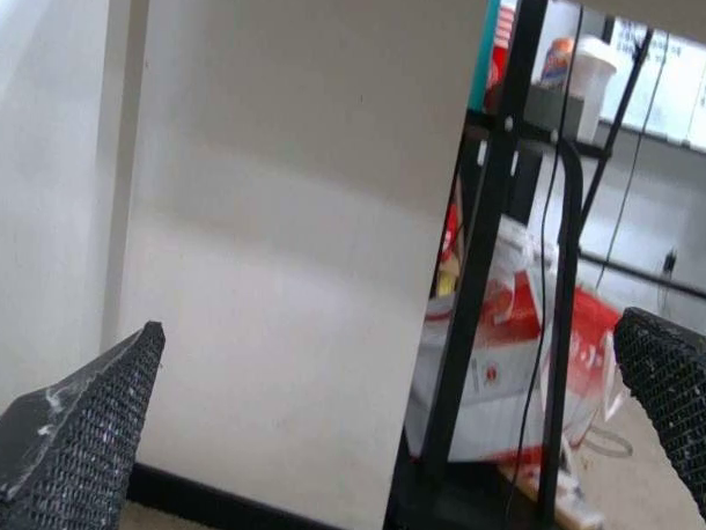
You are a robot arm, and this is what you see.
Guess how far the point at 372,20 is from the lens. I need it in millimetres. 728 mm.
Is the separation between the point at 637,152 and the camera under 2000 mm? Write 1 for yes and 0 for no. 0
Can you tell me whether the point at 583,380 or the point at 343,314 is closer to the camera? The point at 343,314.
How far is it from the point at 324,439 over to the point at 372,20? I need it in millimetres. 432 mm.
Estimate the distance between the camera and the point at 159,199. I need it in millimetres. 757 mm.
